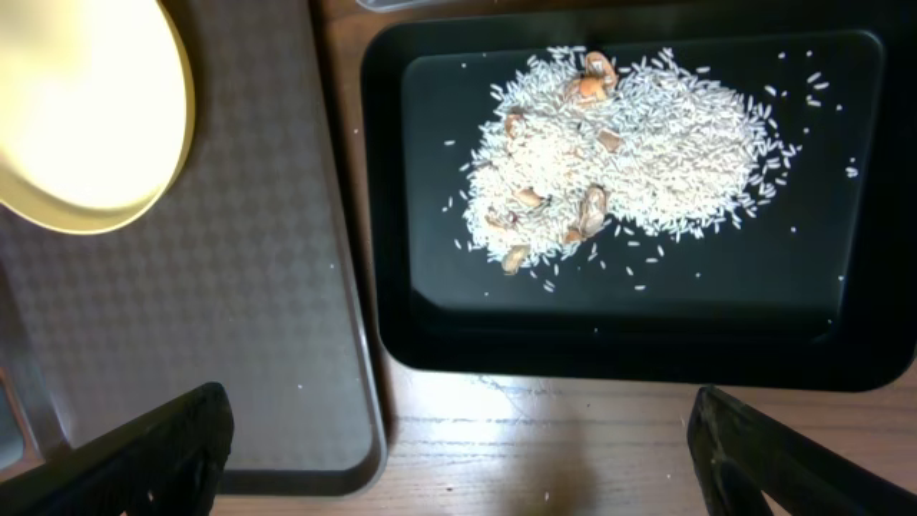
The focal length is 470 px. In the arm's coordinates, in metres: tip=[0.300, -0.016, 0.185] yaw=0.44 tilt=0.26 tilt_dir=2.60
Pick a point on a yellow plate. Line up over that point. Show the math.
Yellow plate: pixel (96, 86)
Going straight down, the gripper lands at: (503, 248)
Offset right in the picture ~ -0.265 m
Offset up in the picture ~ 0.099 m
Picture right, in the arm's axes = (cos(yaw), sin(yaw)) = (cos(0.44), sin(0.44)) = (0.905, 0.426)
Picture up, in the arm's axes = (-sin(yaw), cos(yaw)) = (-0.426, 0.905)
Move = offset right * picture right + offset up * picture up = -0.265 * (0.905, 0.426) + 0.099 * (-0.426, 0.905) = (-0.282, -0.023) m
New position = tip + move = (0.300, -0.016) + (-0.282, -0.023) = (0.018, -0.039) m
Distance to move = sqrt((-0.282)**2 + (-0.023)**2) = 0.283 m
Lined up already (within 0.02 m)? 0.283 >= 0.02, so no
